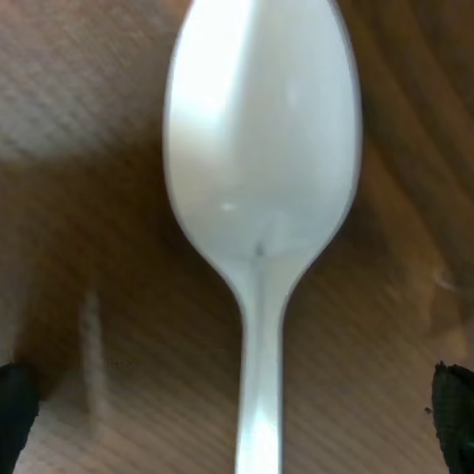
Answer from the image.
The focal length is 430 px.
- claw tip to the spoon distance: 60 millimeters
